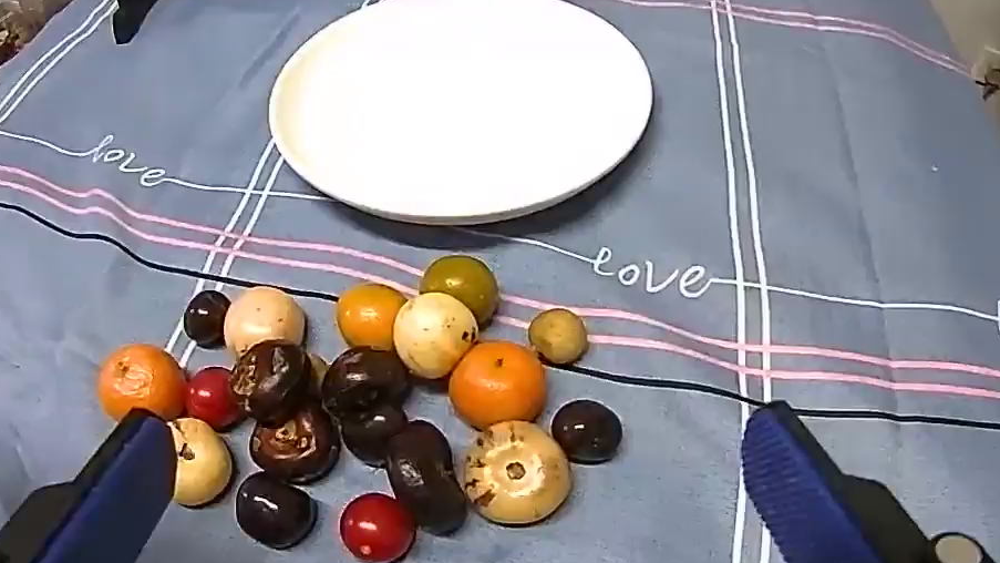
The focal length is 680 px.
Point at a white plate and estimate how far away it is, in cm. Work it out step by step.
Position in the image: (449, 104)
Edges: (269, 105), (650, 105)
Apparent size = 650 - 269 = 381 px
Real size ~ 25.5 cm
Depth = focal length * real size / apparent size = 680 * 25.5 / 381 = 45.5 cm
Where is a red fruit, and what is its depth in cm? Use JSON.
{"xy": [374, 525], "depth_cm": 26.2}
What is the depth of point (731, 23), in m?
0.513
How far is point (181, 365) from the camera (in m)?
0.351
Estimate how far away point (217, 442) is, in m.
0.296
